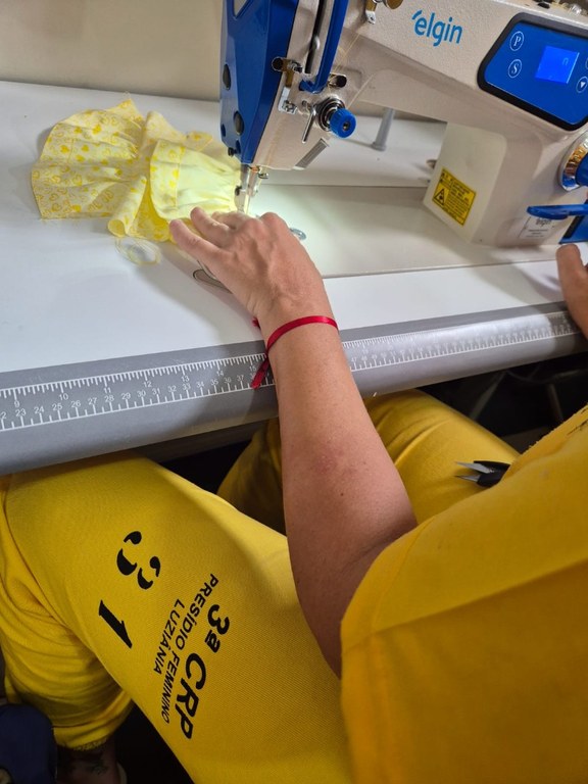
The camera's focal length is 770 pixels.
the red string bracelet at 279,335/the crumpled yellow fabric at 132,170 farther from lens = crumpled yellow fabric
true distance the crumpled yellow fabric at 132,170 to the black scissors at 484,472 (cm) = 38.0
